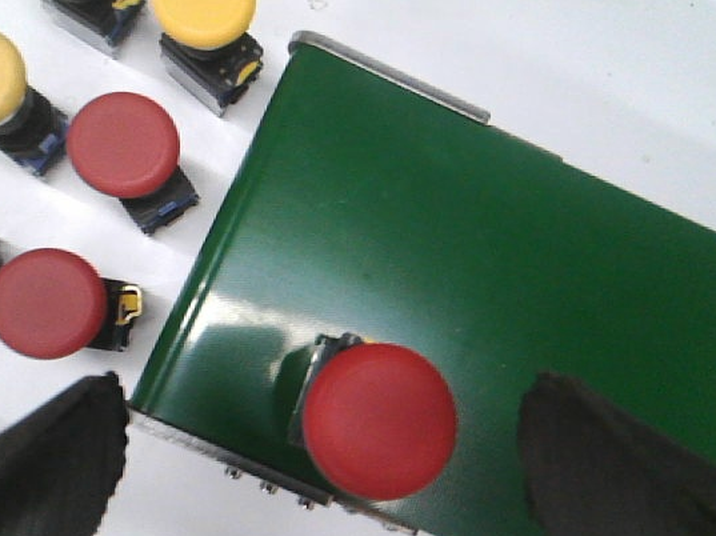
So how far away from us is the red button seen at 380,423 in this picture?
The red button seen at 380,423 sits about 15 centimetres away.

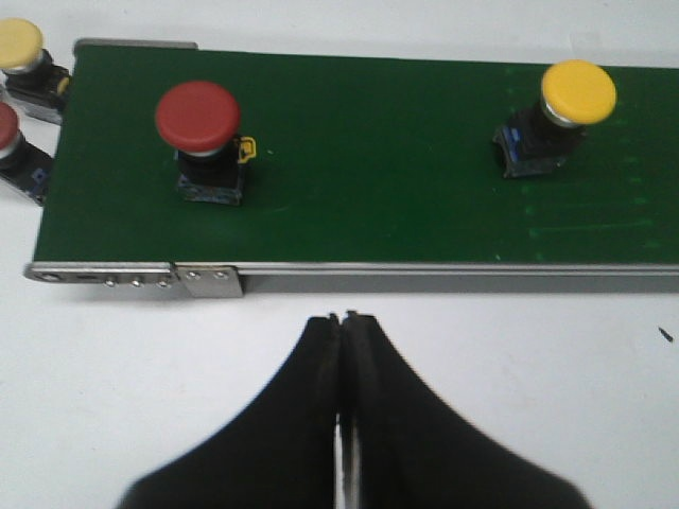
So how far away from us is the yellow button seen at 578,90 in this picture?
The yellow button seen at 578,90 sits about 27 centimetres away.

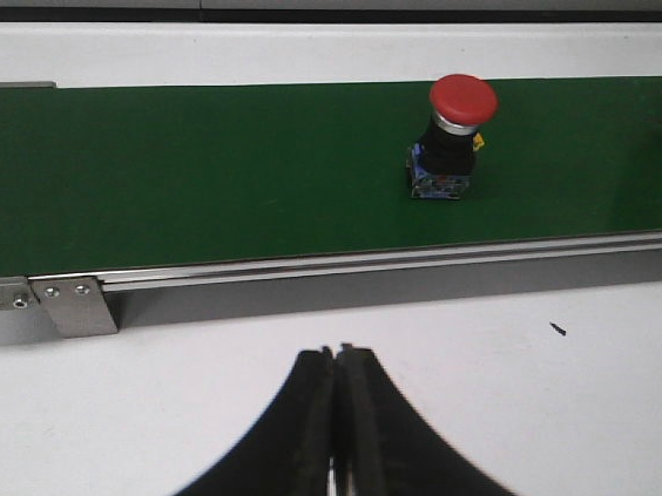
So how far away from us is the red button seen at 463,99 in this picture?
The red button seen at 463,99 sits about 32 centimetres away.

